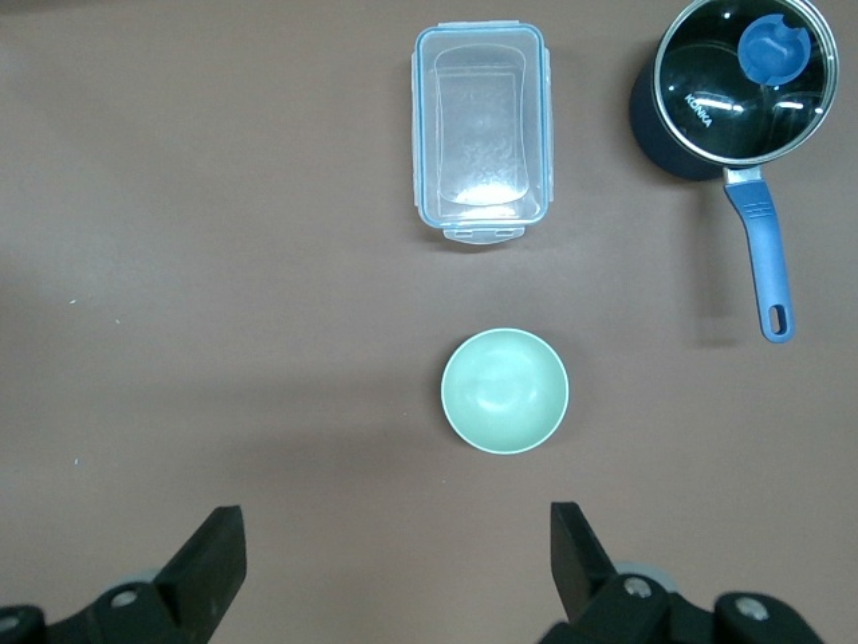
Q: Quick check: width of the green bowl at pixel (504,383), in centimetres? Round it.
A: About 14 centimetres, judging by the image.
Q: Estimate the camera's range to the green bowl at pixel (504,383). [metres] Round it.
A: 0.58 metres.
